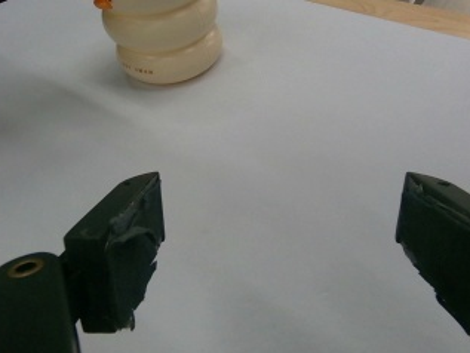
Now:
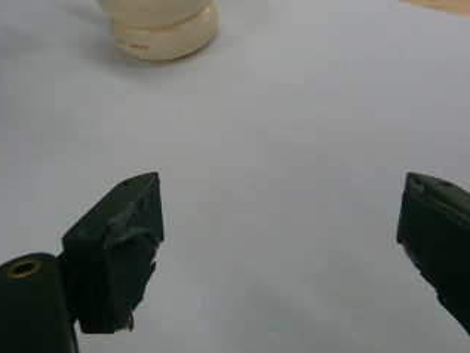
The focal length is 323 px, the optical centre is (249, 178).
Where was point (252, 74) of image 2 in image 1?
[256, 97]
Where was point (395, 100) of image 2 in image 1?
[398, 122]
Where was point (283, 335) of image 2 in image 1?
out of view
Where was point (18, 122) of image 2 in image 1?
[25, 145]
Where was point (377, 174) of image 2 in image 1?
[382, 198]
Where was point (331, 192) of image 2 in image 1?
[336, 216]
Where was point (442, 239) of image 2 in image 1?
on the gripper
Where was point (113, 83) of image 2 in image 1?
[119, 106]
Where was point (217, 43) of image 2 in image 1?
[221, 66]
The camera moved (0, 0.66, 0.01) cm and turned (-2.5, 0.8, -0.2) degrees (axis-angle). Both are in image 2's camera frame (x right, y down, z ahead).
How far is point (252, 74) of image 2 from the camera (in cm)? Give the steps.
In image 1: (256, 97)
Lens distortion: small
With the camera's turn undone = (256, 97) rotated by (2.5, -0.8, 0.2) degrees = (252, 82)
Disparity in y = 82 - 74 = 8 px, too small to triangulate
Estimated depth: about 27.5 cm
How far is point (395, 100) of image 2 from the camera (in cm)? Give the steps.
In image 1: (398, 122)
Lens distortion: small
With the camera's turn undone = (398, 122) rotated by (2.5, -0.8, 0.2) degrees = (394, 108)
Disparity in y = 108 - 100 = 8 px, too small to triangulate
Estimated depth: about 24.5 cm
